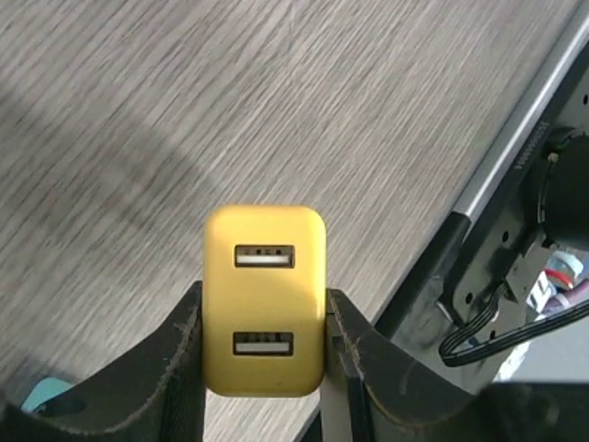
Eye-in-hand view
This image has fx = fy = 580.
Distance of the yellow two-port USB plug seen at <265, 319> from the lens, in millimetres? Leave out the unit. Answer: 118
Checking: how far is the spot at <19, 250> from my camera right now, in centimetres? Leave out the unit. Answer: 15.6
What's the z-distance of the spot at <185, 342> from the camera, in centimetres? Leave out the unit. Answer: 10.2
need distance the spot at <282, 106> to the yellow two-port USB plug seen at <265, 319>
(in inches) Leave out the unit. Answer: 4.2
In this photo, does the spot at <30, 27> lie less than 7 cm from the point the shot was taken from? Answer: no
